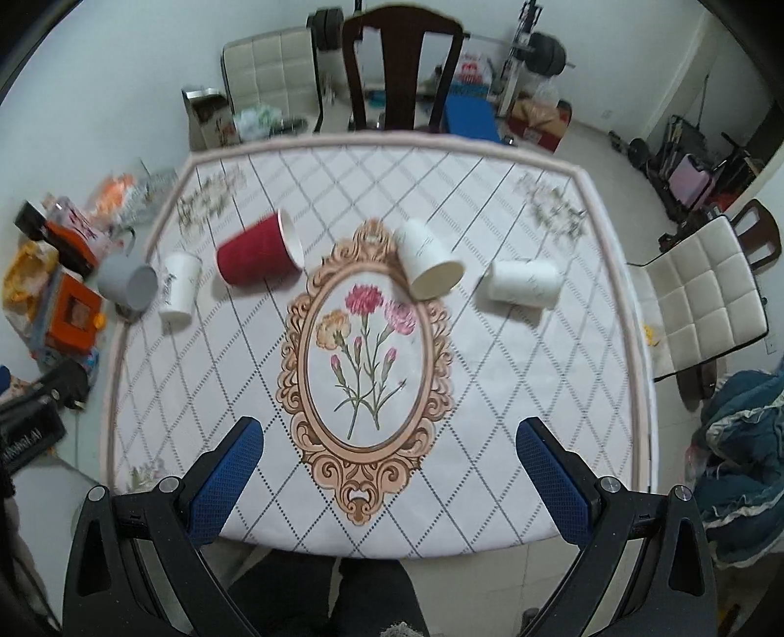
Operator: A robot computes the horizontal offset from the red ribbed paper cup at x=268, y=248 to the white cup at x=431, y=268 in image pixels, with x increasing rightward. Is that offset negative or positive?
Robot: positive
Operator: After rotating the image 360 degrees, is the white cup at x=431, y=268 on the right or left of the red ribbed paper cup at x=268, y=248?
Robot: right
